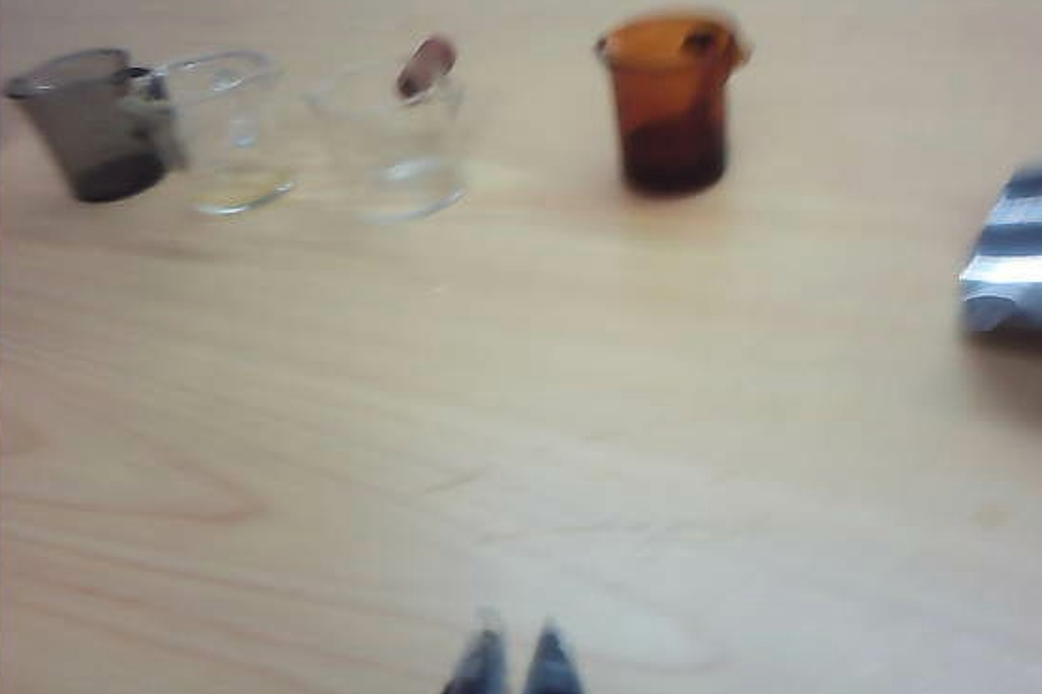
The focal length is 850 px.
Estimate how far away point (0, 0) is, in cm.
80.4
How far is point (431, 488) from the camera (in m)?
0.26
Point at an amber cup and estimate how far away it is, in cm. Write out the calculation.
Pixel: (670, 98)
Edges: (663, 12), (702, 190)
Span in pixels = √((702 − 663)² + (190 − 12)²) = 182 px
Actual span ≈ 8.2 cm
Depth = focal length × actual span ÷ span in pixels = 850 × 8.2 ÷ 182 = 38.3 cm
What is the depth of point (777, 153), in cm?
39.9
